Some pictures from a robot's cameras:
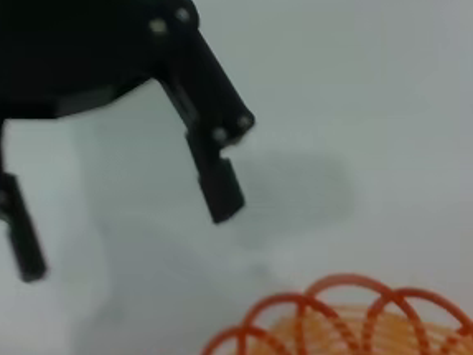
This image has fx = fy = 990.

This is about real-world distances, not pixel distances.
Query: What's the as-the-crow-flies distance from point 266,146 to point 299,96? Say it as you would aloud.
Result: Five centimetres.
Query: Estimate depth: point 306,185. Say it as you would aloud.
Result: Fifty-one centimetres.
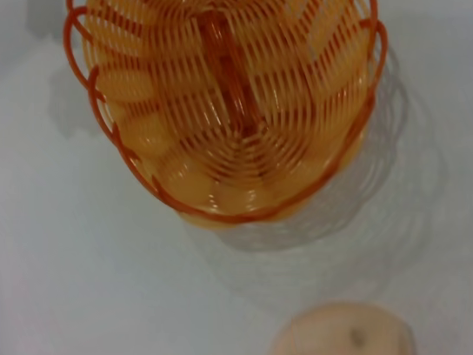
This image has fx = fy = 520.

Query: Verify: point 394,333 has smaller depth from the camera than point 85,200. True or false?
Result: True.
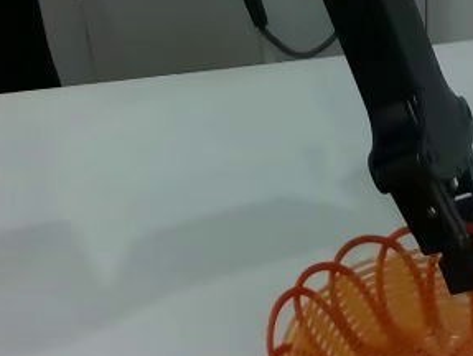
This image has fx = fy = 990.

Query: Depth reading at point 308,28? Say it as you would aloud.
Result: One hundred seventy-seven centimetres.
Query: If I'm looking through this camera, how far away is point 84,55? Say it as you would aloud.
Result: One hundred eighty-one centimetres.
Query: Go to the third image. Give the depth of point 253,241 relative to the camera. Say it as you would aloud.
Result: Fifty-seven centimetres.
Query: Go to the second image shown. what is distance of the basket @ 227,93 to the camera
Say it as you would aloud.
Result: Twenty-seven centimetres.
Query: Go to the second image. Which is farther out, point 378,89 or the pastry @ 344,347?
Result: Point 378,89.
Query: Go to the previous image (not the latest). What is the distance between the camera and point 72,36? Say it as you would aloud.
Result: Thirty-two centimetres.
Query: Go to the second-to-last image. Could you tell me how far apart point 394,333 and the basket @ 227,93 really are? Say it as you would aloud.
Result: Fourteen centimetres.
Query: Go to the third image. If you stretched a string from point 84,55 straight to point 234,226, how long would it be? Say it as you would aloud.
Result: One hundred twenty-seven centimetres.
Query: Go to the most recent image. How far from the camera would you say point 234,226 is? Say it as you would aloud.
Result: Fifty-nine centimetres.
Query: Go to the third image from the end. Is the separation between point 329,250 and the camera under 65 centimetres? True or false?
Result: True.
